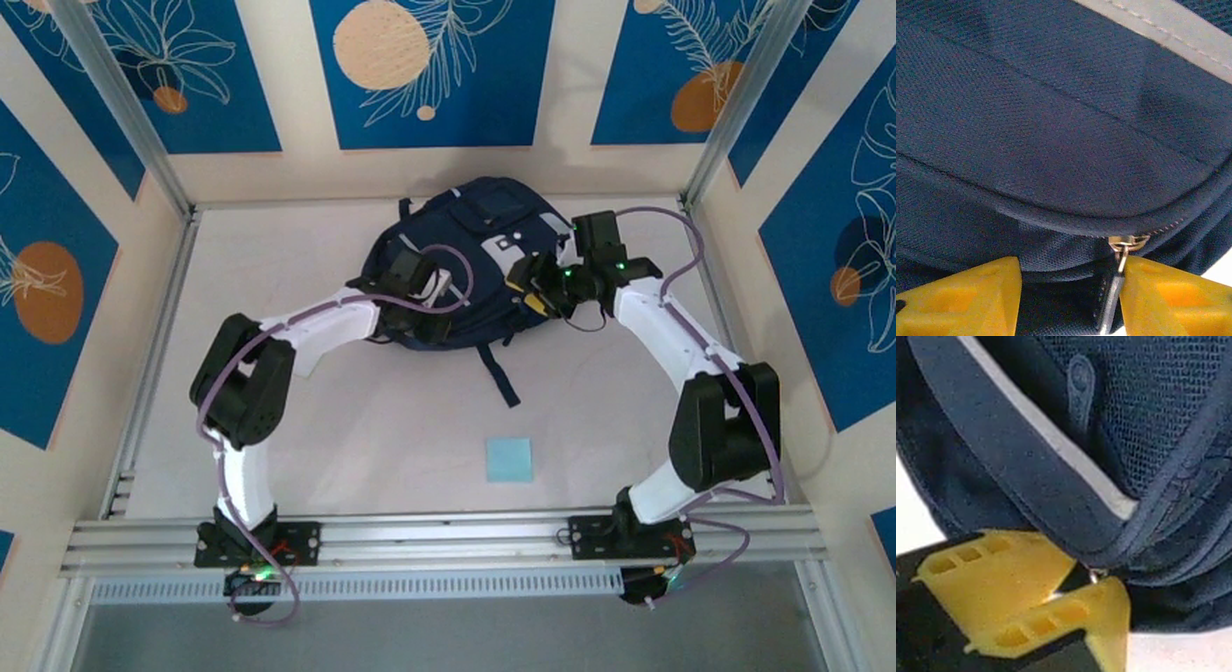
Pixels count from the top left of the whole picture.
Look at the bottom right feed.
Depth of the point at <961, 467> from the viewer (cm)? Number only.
31.4
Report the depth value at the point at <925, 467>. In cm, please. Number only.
31.8
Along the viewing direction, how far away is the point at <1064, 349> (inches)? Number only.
8.2
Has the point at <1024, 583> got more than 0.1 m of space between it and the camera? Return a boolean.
True
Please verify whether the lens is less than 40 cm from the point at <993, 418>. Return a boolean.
True
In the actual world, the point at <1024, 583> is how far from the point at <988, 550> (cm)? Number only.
2.4
